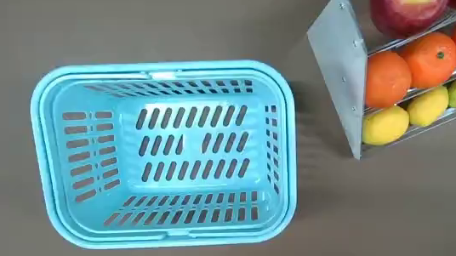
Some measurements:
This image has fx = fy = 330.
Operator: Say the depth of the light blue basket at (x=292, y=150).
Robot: 420 mm
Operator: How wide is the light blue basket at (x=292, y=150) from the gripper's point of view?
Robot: 323 mm
